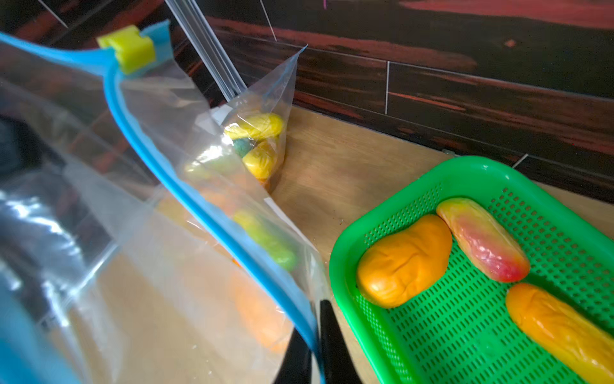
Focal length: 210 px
Operator: If the gripper shifted slightly right, as seen from its camera, would its distance to the mango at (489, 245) become smaller or larger?
[A] larger [B] smaller
Robot: [B]
Operator: Scanning the camera image from right to left, does the mango show up earlier than the gripper?
[A] yes [B] no
Robot: [A]
Operator: Which way should the basket at (451, 338) slide to reach the farther side edge of the photo, left or right?
[A] right [B] left
Robot: [B]
